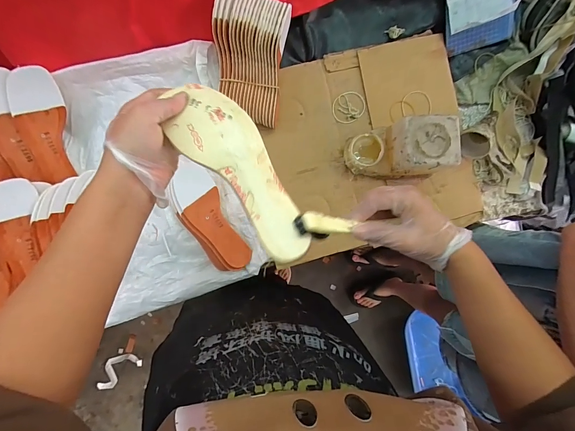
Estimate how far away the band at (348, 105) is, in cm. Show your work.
Endpoints: (331, 107), (366, 107)
Real size: about 7.8 cm
Size in the image = 366 - 331 = 35 px
Focal length: about 310 px
Depth = focal length * real size / size in the image = 310 * 7.8 / 35 = 69.1 cm
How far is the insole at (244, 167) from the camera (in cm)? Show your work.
Endpoints: (166, 90), (306, 253)
Real size: about 22.9 cm
Size in the image = sqrt((306 - 166)^2 + (253 - 90)^2) = 215 px
Depth = focal length * real size / size in the image = 310 * 22.9 / 215 = 33.0 cm
